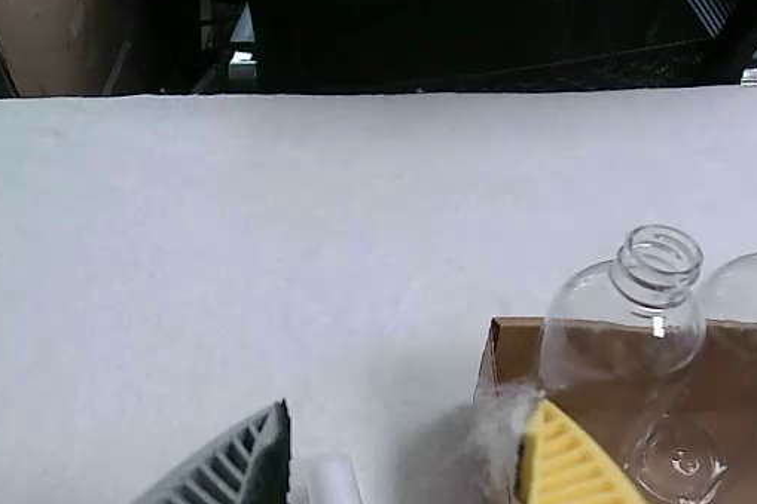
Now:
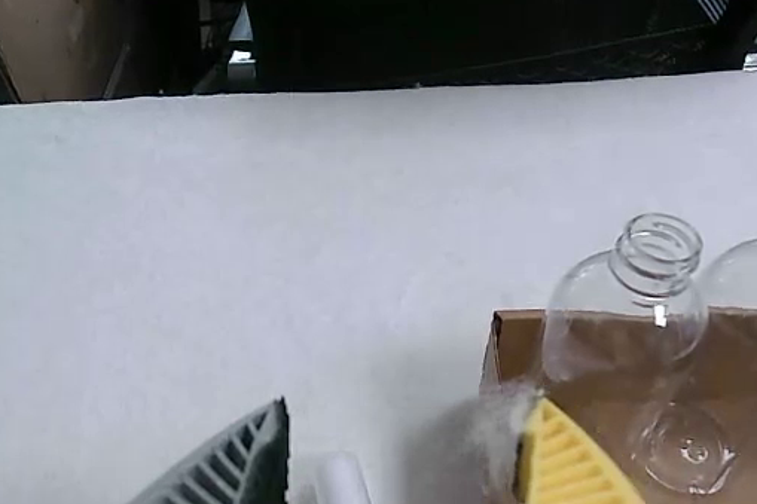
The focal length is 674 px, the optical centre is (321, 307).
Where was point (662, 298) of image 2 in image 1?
[661, 309]
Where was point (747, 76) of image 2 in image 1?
[746, 91]
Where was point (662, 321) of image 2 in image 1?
[660, 332]
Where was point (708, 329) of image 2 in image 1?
[705, 341]
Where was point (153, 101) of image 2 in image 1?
[154, 100]
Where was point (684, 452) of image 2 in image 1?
[676, 464]
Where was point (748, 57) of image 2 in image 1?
[746, 72]
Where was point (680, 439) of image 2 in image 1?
[672, 450]
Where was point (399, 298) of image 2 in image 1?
[396, 302]
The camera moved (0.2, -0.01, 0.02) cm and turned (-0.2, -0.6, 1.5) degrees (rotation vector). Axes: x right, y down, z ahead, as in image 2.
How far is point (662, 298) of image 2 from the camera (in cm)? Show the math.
Match in image 1: (661, 309)
Lens distortion: small
Without the rotation = (661, 309) rotated by (0.2, 0.6, -1.5) degrees = (670, 298)
Shift in x = 670 − 662 = 8 px, too small to triangulate
Depth ≈ 16.2 cm
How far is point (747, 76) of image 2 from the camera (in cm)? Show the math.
Match in image 1: (746, 91)
Lens distortion: small
Without the rotation = (746, 91) rotated by (0.2, 0.6, -1.5) degrees = (751, 76)
Shift in x = 751 − 747 = 4 px, too small to triangulate
Depth ≈ 37.3 cm
